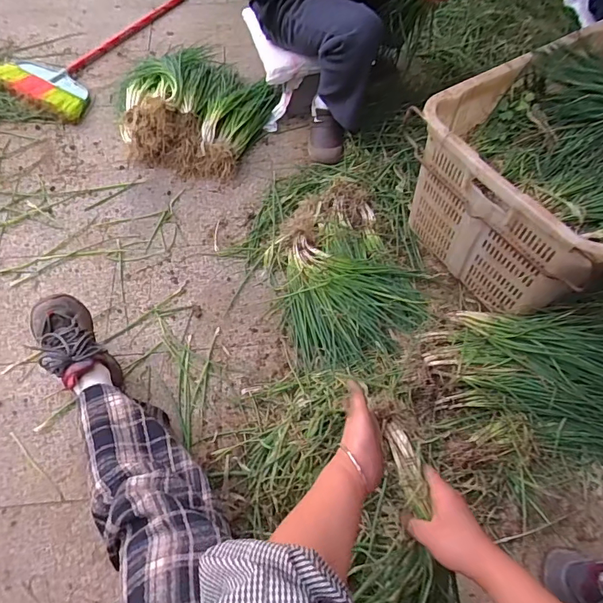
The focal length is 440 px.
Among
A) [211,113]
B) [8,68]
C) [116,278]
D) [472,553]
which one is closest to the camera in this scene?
[472,553]

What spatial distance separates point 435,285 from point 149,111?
2.878 feet

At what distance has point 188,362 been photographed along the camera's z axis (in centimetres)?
101.5

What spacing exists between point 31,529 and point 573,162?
49.83 inches

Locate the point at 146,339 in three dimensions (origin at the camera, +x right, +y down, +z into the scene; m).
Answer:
(-0.368, 0.091, 1.045)

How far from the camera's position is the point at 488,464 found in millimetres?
872

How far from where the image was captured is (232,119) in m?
1.28

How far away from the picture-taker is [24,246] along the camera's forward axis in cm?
117.5

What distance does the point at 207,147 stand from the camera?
3.999 feet

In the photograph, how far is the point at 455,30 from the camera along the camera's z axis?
1418 mm

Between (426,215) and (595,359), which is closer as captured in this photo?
(595,359)

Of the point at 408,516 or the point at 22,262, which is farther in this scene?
the point at 22,262

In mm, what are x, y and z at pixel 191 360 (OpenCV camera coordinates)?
(-255, 136, 1017)

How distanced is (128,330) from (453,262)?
79.4cm

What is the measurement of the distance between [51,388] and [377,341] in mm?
744

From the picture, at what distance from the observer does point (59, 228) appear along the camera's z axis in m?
1.20

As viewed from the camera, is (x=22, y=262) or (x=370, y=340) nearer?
(x=370, y=340)

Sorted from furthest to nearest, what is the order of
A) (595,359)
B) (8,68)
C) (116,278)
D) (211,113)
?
(8,68), (211,113), (116,278), (595,359)

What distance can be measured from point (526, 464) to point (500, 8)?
4.260 ft

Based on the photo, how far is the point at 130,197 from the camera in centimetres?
125.4

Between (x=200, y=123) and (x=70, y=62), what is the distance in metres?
0.68

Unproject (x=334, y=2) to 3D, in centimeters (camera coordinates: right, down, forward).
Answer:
(7.0, -63.6, 93.5)

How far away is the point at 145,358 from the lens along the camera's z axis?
1021 millimetres
